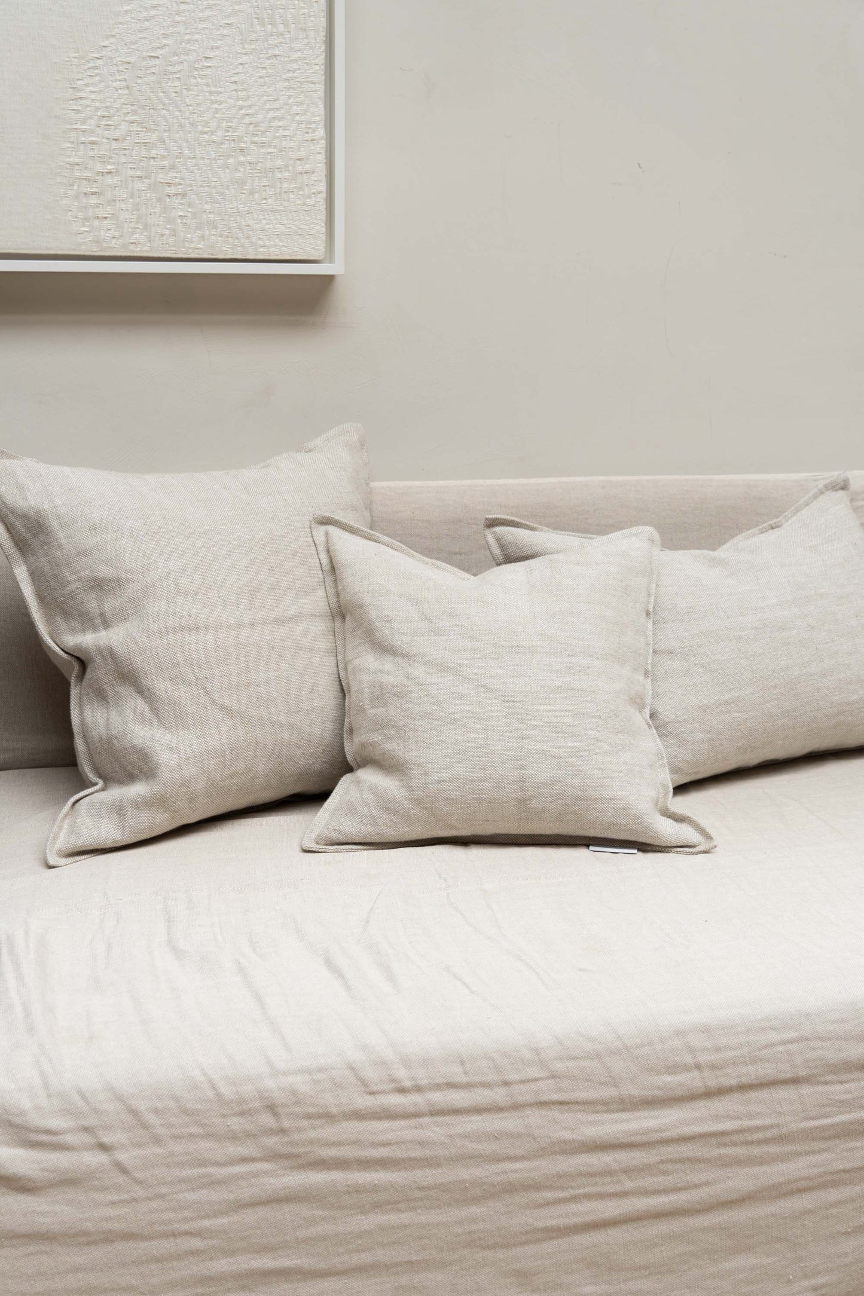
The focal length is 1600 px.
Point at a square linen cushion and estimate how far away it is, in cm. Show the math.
Position in the image: (497, 696)
Edges: (338, 645), (707, 836)
Size in pixels = sqrt((707 - 338)^2 + (836 - 645)^2) = 416 px
Real size: about 46.0 cm
Distance from the camera = focal length * real size / size in pixels = 1600 * 46.0 / 416 = 176.9 cm
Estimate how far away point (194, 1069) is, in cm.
142.7
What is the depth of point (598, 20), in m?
2.136
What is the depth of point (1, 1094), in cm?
140.2
